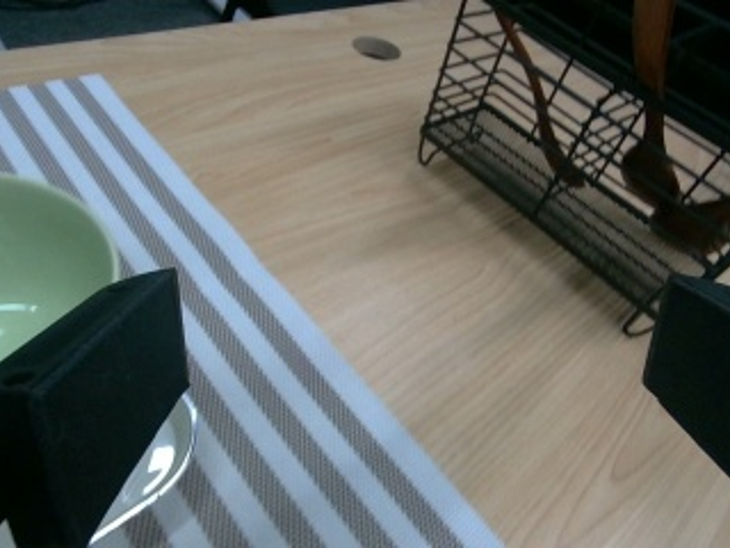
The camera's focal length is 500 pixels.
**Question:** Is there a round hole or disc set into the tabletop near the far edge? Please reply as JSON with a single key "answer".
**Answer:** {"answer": "yes"}

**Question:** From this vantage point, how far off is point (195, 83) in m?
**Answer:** 0.388 m

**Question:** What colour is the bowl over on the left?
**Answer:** Light green

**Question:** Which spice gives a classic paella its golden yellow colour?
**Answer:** Saffron

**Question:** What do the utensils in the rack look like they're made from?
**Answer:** Dark brown wood

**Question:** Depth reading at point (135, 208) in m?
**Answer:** 0.290 m

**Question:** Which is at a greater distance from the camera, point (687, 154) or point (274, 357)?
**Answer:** Point (687, 154)

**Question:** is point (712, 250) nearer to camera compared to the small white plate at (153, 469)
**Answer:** No

